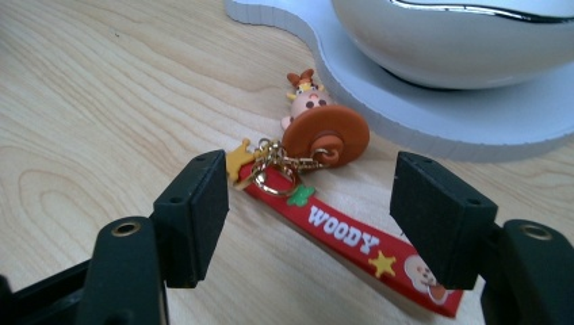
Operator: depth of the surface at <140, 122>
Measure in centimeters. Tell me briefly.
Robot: 17.5 centimeters from the camera.
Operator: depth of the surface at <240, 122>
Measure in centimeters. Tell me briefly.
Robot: 17.1 centimeters from the camera.
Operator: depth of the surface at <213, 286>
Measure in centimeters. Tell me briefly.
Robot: 12.4 centimeters from the camera.
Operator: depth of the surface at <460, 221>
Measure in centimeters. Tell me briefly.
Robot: 6.9 centimeters from the camera.
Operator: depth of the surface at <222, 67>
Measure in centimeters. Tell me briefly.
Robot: 19.8 centimeters from the camera.
